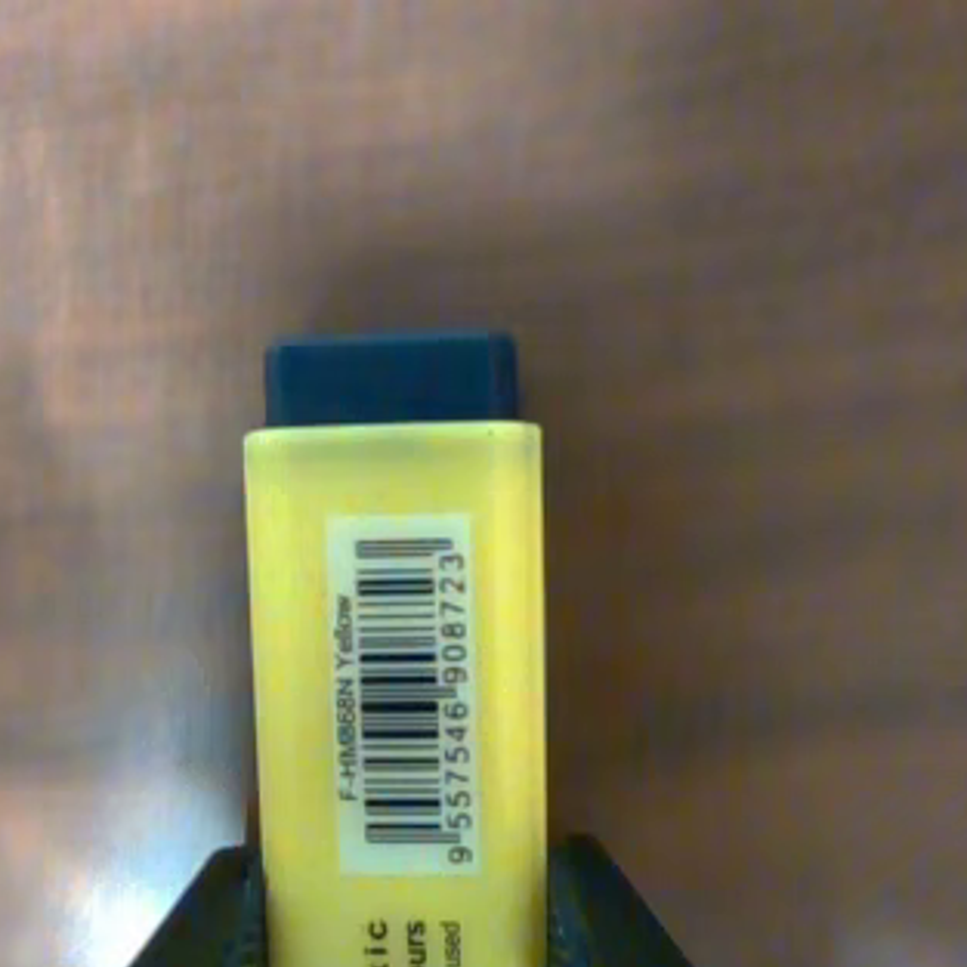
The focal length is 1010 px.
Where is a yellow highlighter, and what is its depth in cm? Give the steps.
Position in the image: (393, 458)
Edge pixels: (257, 728), (541, 721)
Size in the image = √((541 − 257)² + (728 − 721)²) = 284 px
Physical size ≈ 2.1 cm
Depth = focal length × physical size ÷ size in the image = 1010 × 2.1 ÷ 284 = 7.5 cm
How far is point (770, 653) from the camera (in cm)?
9.4
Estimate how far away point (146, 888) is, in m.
0.104
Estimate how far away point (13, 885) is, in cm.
10.5
